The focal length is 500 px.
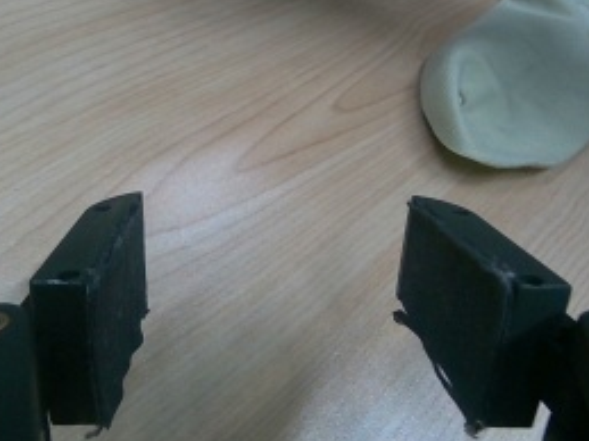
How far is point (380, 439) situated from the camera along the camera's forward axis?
0.385 ft

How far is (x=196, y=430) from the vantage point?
104 millimetres

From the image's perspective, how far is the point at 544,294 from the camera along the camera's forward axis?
72 millimetres

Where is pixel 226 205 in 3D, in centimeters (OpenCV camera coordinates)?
(-2.0, -0.4, 14.1)

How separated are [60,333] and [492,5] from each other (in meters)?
0.27

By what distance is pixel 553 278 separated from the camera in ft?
0.24

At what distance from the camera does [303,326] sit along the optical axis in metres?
0.13

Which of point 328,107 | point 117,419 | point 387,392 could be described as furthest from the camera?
point 328,107

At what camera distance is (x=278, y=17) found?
0.662 ft

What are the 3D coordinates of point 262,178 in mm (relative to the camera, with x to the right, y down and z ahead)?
(-10, -13, 151)

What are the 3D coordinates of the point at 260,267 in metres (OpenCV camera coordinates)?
(-0.010, 0.012, 0.133)

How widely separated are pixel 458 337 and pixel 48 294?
63 mm

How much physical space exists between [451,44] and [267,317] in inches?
5.70

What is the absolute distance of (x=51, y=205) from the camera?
0.401ft

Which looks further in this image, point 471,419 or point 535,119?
point 535,119

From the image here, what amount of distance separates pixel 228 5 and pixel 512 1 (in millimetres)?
155

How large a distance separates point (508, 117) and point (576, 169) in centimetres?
3.2

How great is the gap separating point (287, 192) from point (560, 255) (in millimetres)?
92

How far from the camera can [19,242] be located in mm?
114

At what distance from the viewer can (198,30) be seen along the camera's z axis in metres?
0.18

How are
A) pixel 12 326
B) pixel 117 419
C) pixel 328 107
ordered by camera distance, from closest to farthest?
1. pixel 12 326
2. pixel 117 419
3. pixel 328 107

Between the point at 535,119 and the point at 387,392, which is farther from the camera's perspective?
the point at 535,119
